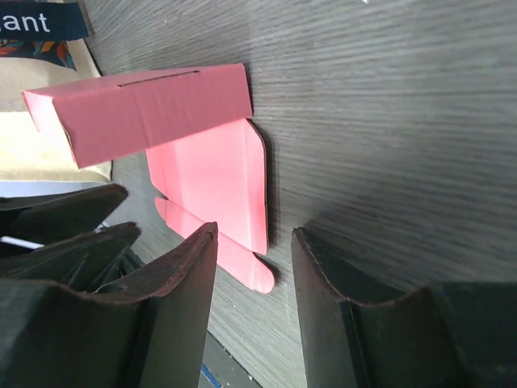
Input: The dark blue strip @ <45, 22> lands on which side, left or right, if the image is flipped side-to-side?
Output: right
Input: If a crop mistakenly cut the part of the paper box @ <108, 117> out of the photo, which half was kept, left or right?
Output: right
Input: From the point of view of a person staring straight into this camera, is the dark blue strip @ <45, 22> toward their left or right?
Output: right
